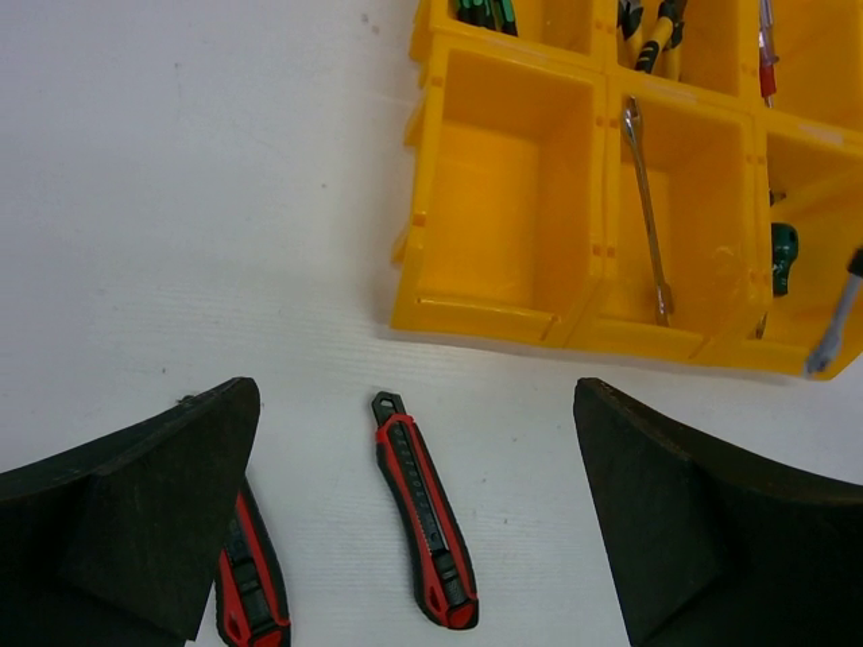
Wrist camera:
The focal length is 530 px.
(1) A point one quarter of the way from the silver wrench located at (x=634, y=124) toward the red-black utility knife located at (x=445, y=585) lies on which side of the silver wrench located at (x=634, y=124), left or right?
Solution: left
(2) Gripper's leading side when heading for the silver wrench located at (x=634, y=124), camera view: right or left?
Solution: right
